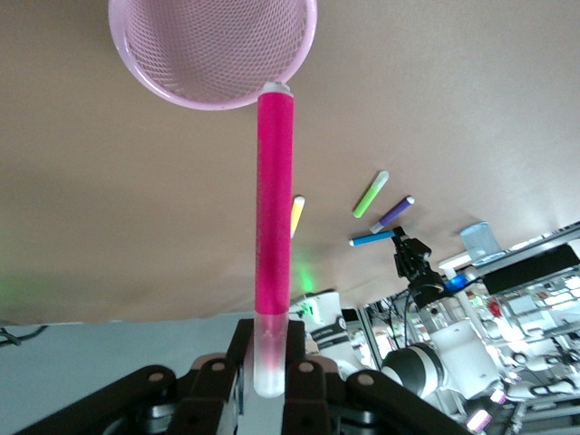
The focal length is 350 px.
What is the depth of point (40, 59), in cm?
23.5
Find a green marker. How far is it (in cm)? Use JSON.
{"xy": [381, 178], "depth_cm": 53.2}
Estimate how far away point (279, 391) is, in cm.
14.4
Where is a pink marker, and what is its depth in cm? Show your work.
Position in the image: (276, 100)
Edges: (271, 396), (276, 83)
Apparent size = sqrt((276 - 271)**2 + (396 - 83)**2) = 313 px
Physical size ~ 12.3 cm
Distance from the camera = focal length * physical size / apparent size = 350 * 12.3 / 313 = 13.8 cm
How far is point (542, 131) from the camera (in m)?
0.564
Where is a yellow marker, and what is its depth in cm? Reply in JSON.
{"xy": [299, 201], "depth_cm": 52.6}
